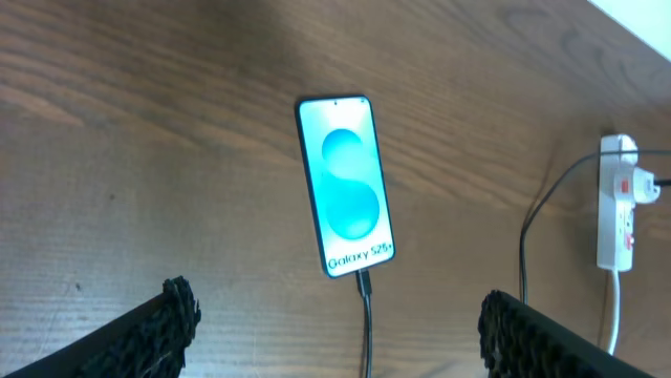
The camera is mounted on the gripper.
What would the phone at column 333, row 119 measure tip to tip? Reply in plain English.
The maximum extent of the phone at column 333, row 119 is roughly 156 millimetres.
